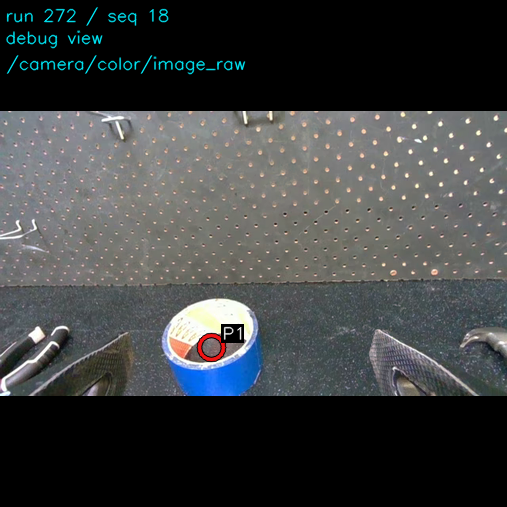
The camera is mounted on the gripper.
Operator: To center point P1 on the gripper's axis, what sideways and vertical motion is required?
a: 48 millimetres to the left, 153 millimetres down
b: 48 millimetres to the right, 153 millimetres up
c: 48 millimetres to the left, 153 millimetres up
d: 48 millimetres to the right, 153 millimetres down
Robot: a: 48 millimetres to the left, 153 millimetres down
